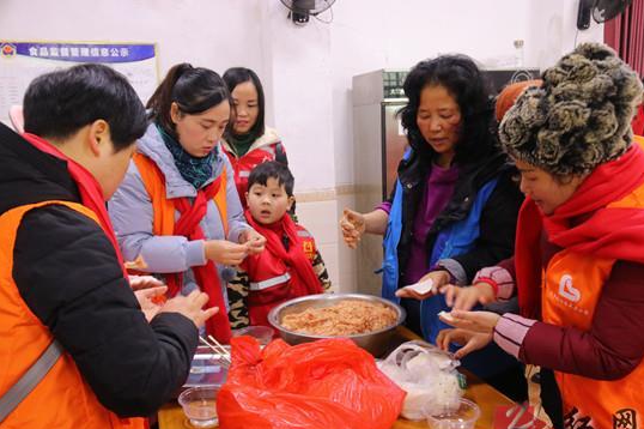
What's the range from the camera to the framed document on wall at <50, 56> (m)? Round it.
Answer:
4.1
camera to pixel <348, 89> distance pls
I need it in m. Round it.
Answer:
4.8
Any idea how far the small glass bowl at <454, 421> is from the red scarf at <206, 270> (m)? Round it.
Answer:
1.1
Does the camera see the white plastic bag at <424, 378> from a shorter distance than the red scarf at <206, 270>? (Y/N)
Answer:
Y
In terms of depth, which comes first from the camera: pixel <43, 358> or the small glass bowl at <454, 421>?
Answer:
pixel <43, 358>
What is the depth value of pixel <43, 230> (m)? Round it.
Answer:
1.4
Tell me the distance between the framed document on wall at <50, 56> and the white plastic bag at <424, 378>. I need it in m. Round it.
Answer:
3.1
